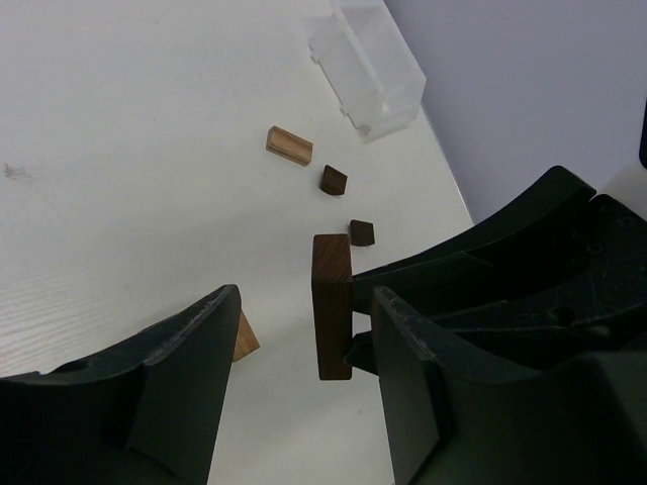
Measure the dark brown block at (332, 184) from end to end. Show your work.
Actual size ≈ 3.4 cm
Edge pixels: (330, 194), (336, 170)
Size in pixels = √((336 - 330)² + (194 - 170)²) = 25 px
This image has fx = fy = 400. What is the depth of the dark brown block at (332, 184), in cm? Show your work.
Distance from the camera = focal length · actual size / size in pixels = 400 · 3.4 / 25 = 54.4 cm
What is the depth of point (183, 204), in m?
0.41
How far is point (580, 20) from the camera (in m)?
0.56
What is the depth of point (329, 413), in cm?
43.8
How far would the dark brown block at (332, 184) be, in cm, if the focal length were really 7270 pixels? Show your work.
Distance from the camera = focal length · actual size / size in pixels = 7270 · 3.4 / 25 = 988.7 cm
